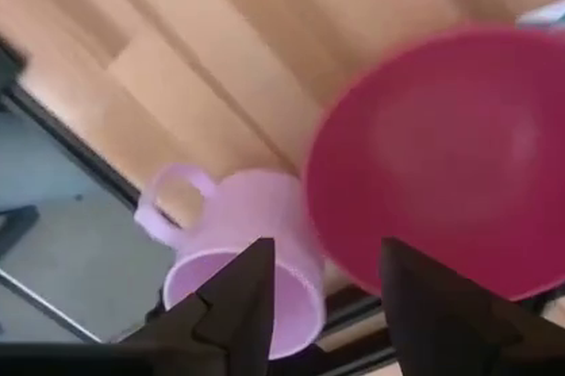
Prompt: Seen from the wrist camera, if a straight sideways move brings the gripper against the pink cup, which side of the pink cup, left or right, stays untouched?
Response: left

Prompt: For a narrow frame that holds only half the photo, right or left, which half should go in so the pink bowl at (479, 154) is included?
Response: right

